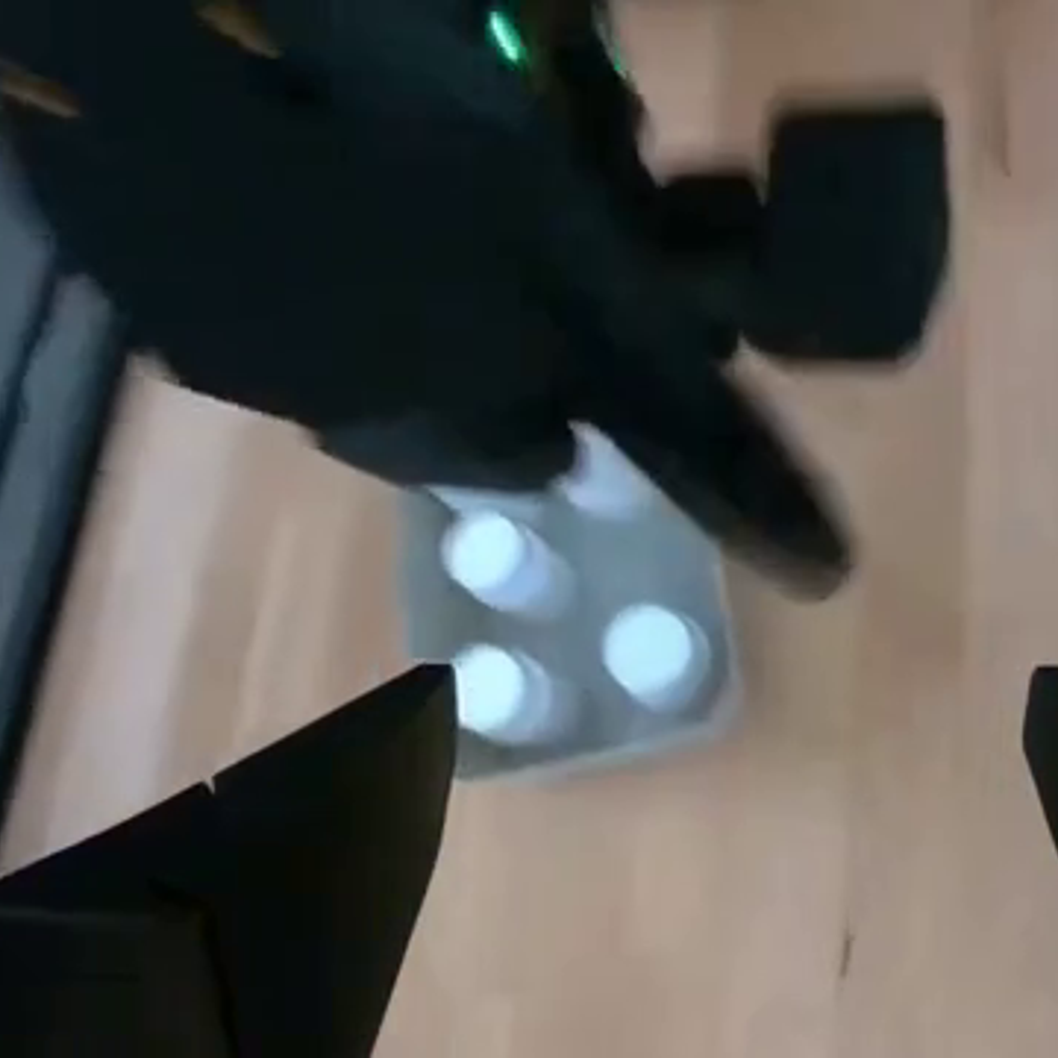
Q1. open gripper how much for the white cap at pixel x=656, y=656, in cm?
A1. My estimate is 4.4 centimeters.

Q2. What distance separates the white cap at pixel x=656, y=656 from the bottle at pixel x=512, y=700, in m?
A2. I'd say 0.064 meters.

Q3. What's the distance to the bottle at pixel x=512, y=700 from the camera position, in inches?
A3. The depth is 15.5 inches.

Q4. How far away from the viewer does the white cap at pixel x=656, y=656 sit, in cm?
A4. Looks like 37.7 centimeters.

